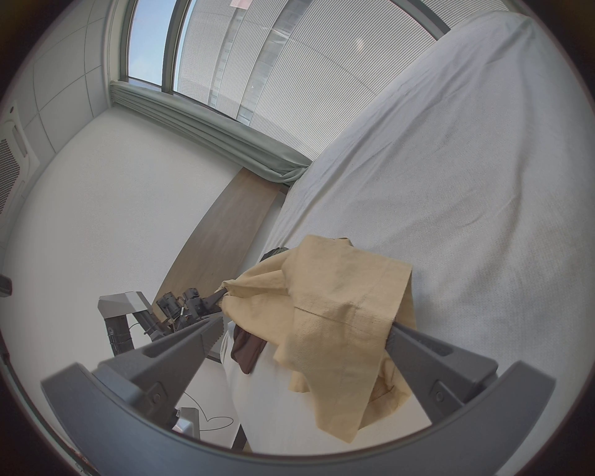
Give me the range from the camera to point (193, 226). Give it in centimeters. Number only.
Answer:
101.2
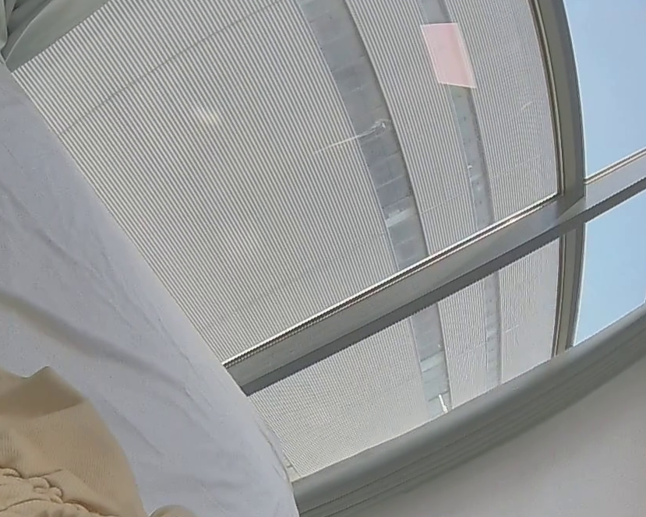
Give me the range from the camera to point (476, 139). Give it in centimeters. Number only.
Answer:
155.4
